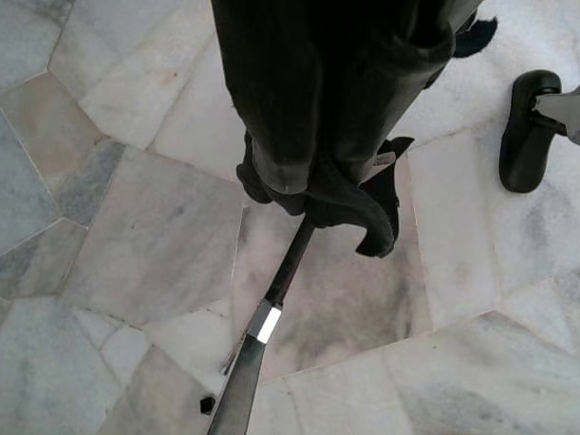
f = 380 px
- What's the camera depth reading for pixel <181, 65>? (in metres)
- Approx. 0.613m
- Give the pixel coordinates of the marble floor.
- <128, 253>
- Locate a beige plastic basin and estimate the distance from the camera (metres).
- Not found
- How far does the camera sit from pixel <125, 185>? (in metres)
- Approx. 0.634m
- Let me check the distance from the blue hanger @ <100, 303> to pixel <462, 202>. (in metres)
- Not in view
